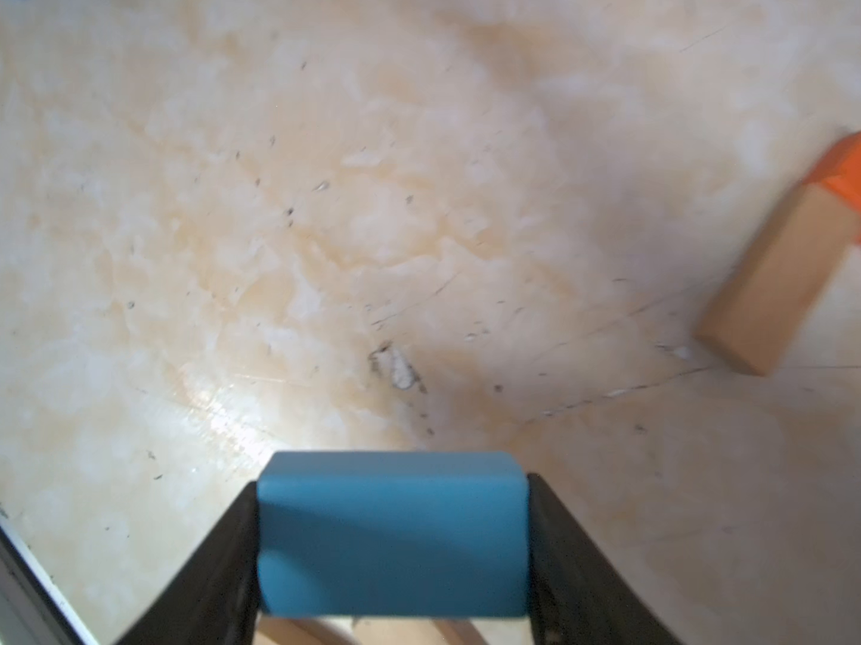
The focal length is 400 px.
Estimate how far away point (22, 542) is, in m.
0.164
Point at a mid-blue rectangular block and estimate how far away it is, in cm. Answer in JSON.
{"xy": [396, 534], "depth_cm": 8.1}
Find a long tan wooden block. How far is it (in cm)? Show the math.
Pixel: (757, 311)
Opposite edges: (726, 361), (834, 195)
Size in the image = sqrt((834 - 726)^2 + (361 - 195)^2) = 198 px
Real size ≈ 7.7 cm
Distance = focal length * real size / size in the image = 400 * 7.7 / 198 = 15.6 cm
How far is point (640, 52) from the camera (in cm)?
18.6
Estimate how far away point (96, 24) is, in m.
0.194
